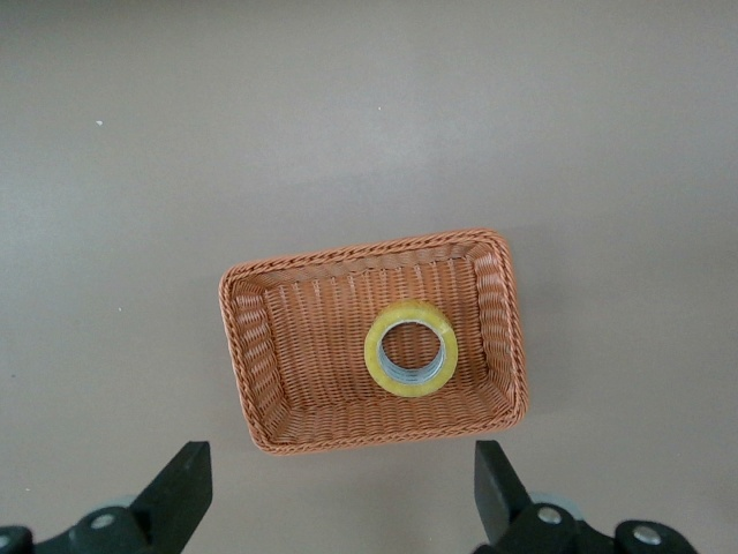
how far till the fingertips are even with the brown basket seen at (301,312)
A. 77 cm B. 42 cm
Answer:
B. 42 cm
Approach-axis distance from fingertips to the tape, please.
A. 38 cm B. 18 cm
Answer:
A. 38 cm
To get my fingers lined up with the tape, which way and how far do I move sideways?
A. 4 cm to the left B. 4 cm to the right
Answer:
B. 4 cm to the right
How far do the fingertips need to slide left or right to match up with the brown basket?
A. 8 cm to the left B. 8 cm to the right
Answer:
A. 8 cm to the left
